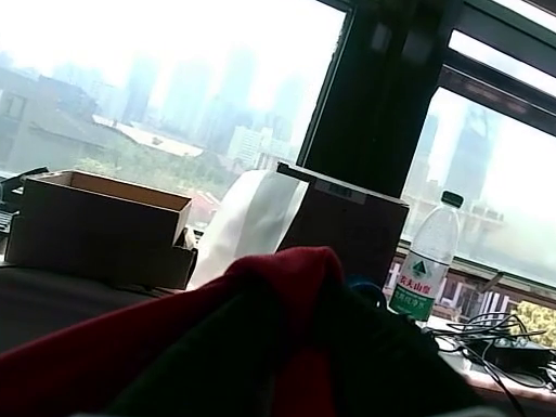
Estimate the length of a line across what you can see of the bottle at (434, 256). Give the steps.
Actual size ~ 6.8 cm
Edge pixels: (409, 246), (450, 262)
Apparent size = sqrt((450 - 409)**2 + (262 - 246)**2) = 44 px
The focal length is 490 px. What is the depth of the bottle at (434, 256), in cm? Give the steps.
Depth = focal length * actual size / apparent size = 490 * 6.8 / 44 = 75.7 cm
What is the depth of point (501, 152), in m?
1.113
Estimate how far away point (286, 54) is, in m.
0.959
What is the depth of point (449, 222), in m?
0.792
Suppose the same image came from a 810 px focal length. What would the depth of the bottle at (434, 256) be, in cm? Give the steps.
Depth = focal length * actual size / apparent size = 810 * 6.8 / 44 = 125.2 cm
